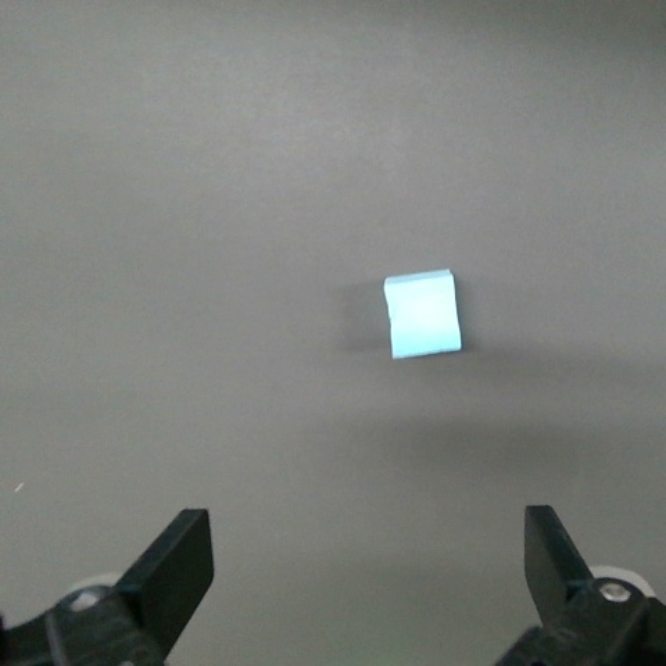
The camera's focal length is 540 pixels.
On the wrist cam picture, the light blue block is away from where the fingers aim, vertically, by 6 cm up.
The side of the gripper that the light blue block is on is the right.
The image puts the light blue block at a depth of 45 cm.
